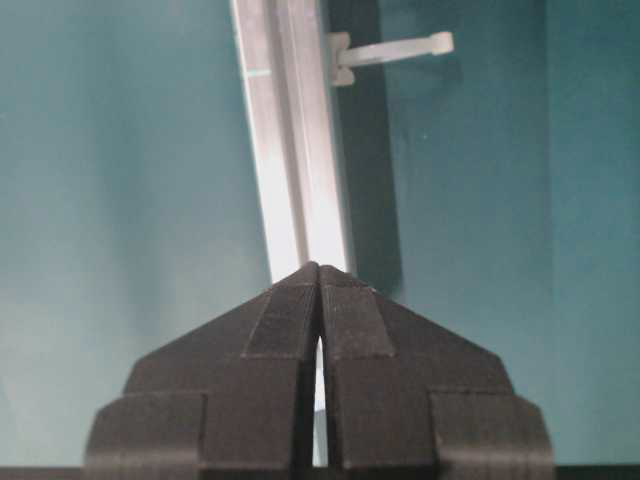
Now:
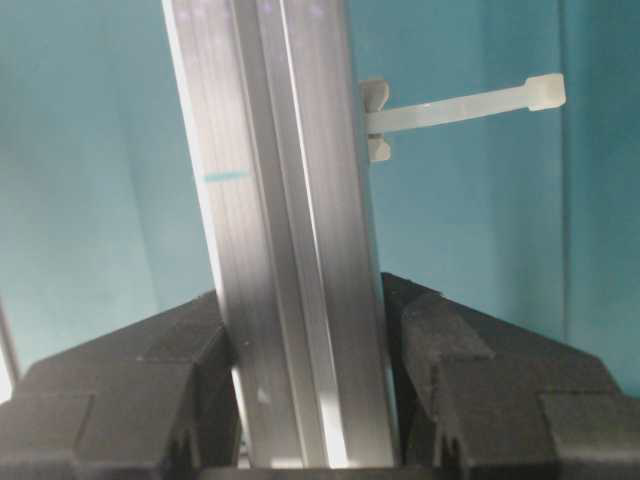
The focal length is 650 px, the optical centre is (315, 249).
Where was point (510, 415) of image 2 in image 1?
on the gripper
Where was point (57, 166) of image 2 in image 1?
out of view
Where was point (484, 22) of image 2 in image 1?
out of view
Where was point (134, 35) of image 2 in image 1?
out of view
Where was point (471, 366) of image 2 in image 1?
on the gripper
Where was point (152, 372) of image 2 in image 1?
on the gripper
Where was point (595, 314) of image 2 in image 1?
out of view
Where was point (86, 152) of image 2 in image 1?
out of view
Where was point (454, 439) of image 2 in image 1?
on the gripper
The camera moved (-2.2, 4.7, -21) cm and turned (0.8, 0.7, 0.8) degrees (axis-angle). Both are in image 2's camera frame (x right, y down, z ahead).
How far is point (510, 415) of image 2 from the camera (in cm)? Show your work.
In image 1: it moves with the camera, so can't triangulate
Depth ≈ 7.8 cm
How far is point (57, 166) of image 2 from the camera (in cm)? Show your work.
In image 1: out of view, so can't triangulate
Depth ≈ 49.5 cm
